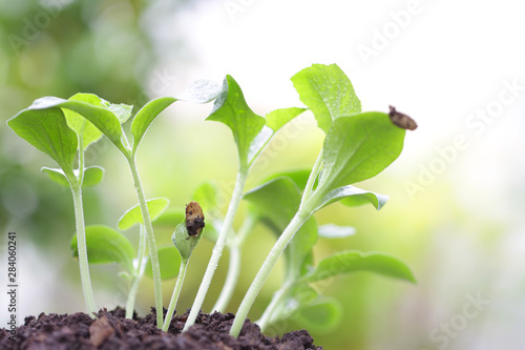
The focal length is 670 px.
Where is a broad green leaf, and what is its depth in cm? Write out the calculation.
Position in the image: (360, 265)
Edge pixels: (317, 266), (407, 266)
Size in the image = 407 − 317 = 90 px
Actual size ≈ 4.3 cm
Distance = focal length × actual size ÷ size in the image = 670 × 4.3 ÷ 90 = 32.0 cm
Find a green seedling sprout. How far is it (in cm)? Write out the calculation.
Position in the image: (335, 159)
Edge pixels: (236, 335), (358, 100)
Size in the image = √((358 − 236)² + (335 − 100)²) = 265 px
Actual size ≈ 10.1 cm
Distance = focal length × actual size ÷ size in the image = 670 × 10.1 ÷ 265 = 25.5 cm
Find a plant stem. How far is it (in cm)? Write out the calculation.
Position in the image: (151, 242)
Edge pixels: (132, 156), (162, 324)
Size in the image = √((162 − 132)² + (324 − 156)²) = 171 px
Actual size ≈ 6.6 cm
Distance = focal length × actual size ÷ size in the image = 670 × 6.6 ÷ 171 = 25.9 cm
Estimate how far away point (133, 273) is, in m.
0.30
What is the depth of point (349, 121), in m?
0.24
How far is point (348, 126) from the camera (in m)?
0.24
